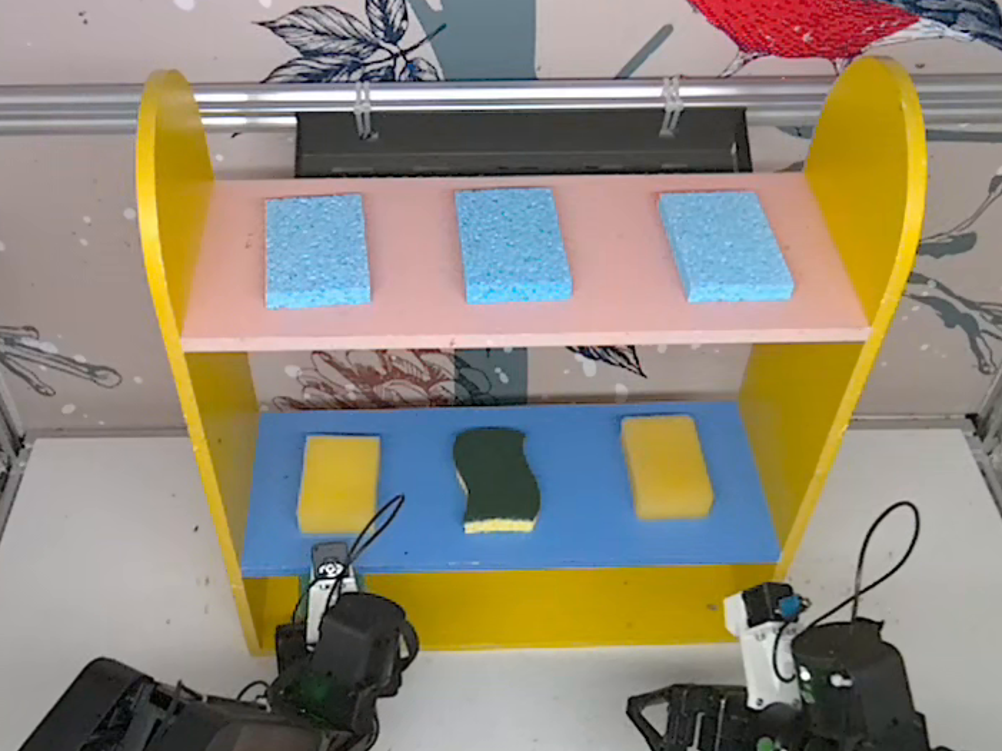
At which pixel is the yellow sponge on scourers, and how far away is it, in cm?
(669, 471), 97.5 cm
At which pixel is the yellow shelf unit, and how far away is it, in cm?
(452, 525), 95.4 cm
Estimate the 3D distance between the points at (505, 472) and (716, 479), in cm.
19.7
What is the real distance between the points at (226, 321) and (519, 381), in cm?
55.3
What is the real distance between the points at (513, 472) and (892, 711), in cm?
42.4
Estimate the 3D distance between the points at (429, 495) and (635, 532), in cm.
19.3
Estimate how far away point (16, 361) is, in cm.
119.9
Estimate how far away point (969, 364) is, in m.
1.22
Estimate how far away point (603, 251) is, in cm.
78.9
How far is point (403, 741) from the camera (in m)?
0.97
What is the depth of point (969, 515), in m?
1.16
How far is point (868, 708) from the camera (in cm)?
64.7
